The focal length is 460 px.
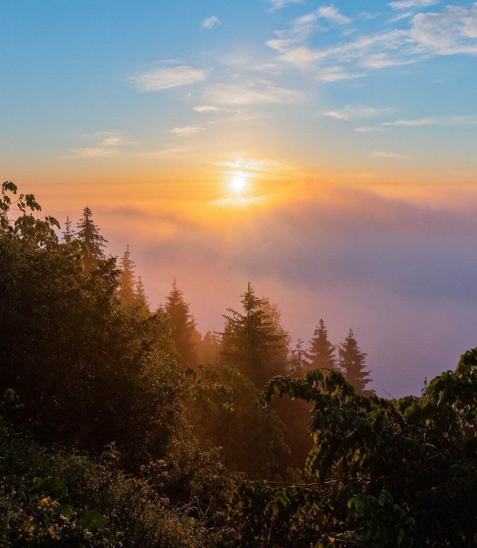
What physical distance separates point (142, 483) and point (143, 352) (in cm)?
824

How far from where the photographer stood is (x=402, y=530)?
3661 millimetres

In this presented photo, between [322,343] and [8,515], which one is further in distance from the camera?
[322,343]

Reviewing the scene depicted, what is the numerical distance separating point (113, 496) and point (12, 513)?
1.76 meters

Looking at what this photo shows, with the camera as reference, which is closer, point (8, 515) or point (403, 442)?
point (8, 515)

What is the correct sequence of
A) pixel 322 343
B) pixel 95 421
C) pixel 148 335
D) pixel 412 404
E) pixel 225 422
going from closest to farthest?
pixel 412 404, pixel 95 421, pixel 148 335, pixel 225 422, pixel 322 343

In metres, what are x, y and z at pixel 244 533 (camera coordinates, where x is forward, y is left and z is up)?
(5.48, -0.08, -3.09)

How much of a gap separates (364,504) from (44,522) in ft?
9.63

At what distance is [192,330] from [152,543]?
170ft

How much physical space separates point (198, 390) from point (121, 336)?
9.95 ft

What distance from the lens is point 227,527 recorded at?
6.76 metres

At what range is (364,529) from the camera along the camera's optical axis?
413 centimetres

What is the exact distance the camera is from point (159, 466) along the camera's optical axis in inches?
376

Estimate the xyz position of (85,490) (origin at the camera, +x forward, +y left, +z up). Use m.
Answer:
(5.80, 1.92, -2.73)

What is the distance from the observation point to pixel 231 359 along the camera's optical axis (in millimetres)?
39966

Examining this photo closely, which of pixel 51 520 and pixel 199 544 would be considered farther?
pixel 199 544

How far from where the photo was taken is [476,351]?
5.64 metres

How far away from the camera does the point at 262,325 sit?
3956cm

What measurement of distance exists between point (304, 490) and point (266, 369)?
1334 inches

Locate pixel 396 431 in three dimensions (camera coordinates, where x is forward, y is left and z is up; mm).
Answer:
(5734, -1965, -1965)

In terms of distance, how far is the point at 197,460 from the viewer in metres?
12.9

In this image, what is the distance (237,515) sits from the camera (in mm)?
6000

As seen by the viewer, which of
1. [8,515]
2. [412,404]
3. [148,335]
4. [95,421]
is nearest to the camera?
[8,515]
